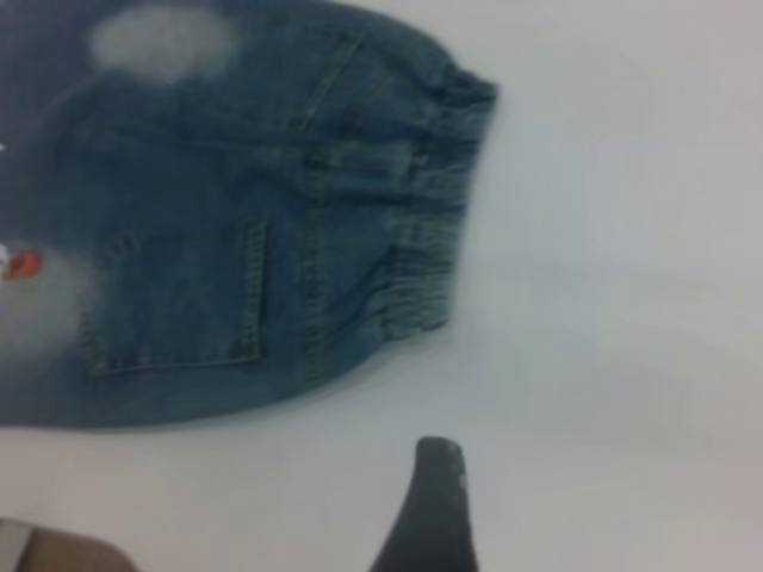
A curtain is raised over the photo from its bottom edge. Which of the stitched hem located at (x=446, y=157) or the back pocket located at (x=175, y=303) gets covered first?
the back pocket
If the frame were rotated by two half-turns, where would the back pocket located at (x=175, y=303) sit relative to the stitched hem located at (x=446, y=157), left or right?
left
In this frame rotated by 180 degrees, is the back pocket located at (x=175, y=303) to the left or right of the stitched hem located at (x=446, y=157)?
right
